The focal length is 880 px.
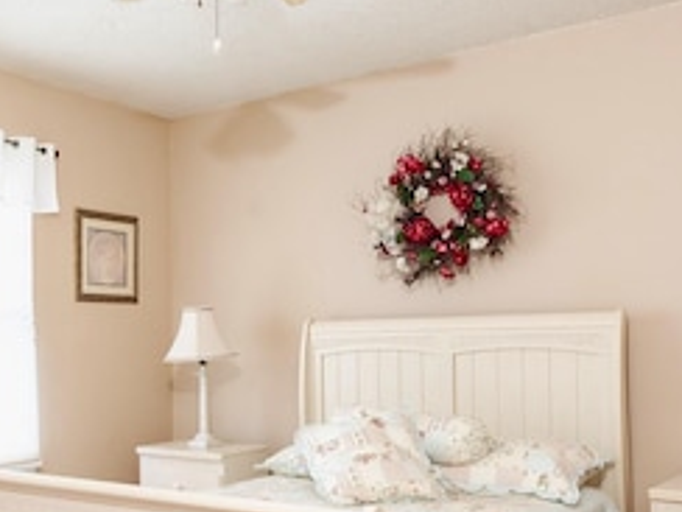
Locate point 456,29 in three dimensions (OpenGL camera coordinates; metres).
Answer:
(0.45, 0.93, -4.02)

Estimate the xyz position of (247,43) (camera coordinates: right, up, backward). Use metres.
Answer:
(-0.43, 0.91, -3.97)

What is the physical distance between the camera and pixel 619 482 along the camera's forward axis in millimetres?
3670

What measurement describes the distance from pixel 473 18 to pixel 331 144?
100 cm

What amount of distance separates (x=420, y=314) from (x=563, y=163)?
89 cm

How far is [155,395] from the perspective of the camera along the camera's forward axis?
15.9 ft

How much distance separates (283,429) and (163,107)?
6.19 ft

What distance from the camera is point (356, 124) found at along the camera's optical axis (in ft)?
15.0

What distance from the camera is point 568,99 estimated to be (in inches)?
161

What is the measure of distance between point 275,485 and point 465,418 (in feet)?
2.88

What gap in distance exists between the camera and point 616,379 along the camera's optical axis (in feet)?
12.2

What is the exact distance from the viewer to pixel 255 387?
4.75 metres

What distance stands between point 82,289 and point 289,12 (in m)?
1.75

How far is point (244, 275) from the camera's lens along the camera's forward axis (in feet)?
15.8

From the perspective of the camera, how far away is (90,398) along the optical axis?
14.5 ft

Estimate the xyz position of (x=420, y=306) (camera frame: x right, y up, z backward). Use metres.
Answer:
(0.35, -0.25, -4.33)

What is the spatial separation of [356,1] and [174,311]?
2.18m

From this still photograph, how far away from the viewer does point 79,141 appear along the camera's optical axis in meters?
4.53
